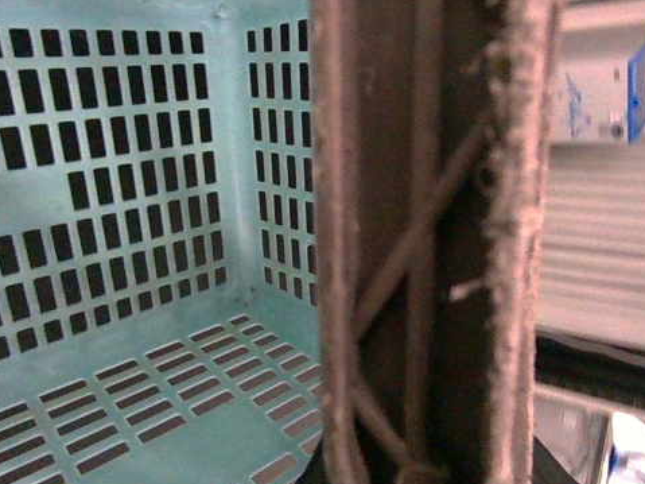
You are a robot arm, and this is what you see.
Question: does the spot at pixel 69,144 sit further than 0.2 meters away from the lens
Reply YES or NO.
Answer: NO

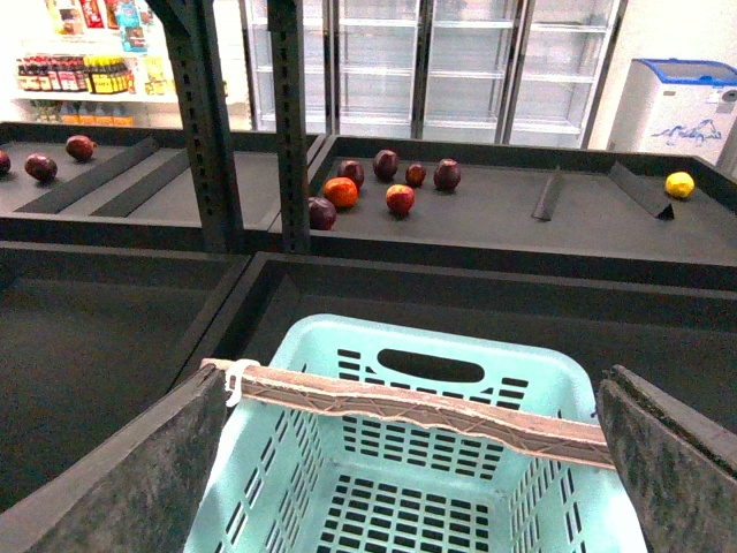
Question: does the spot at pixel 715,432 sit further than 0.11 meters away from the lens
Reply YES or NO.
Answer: NO

